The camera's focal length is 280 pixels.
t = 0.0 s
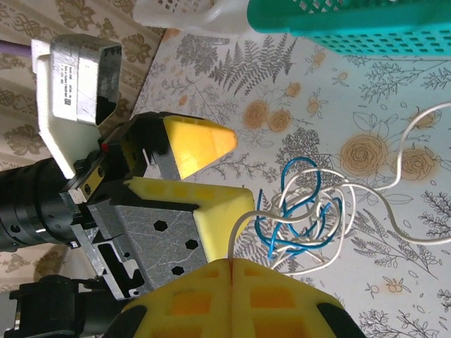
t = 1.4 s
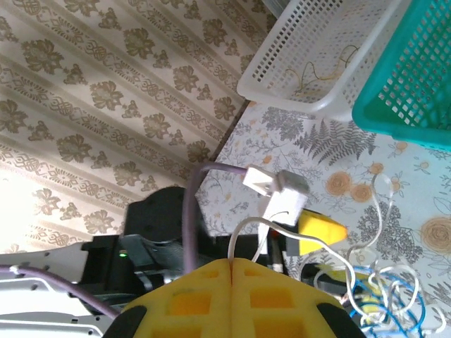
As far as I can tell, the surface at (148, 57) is 64.3 centimetres from the camera.
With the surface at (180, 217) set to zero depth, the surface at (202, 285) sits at -15.0 centimetres.
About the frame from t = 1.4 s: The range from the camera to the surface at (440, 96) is 35.6 centimetres.
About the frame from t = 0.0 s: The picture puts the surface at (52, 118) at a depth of 14.3 centimetres.
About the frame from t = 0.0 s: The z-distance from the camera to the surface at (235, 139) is 23.4 centimetres.
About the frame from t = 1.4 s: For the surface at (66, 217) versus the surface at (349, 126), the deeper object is the surface at (66, 217).
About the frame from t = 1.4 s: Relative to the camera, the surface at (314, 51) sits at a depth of 59.0 centimetres.
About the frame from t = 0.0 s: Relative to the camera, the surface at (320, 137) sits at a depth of 28.3 centimetres.
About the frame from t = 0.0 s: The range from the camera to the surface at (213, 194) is 13.3 centimetres.
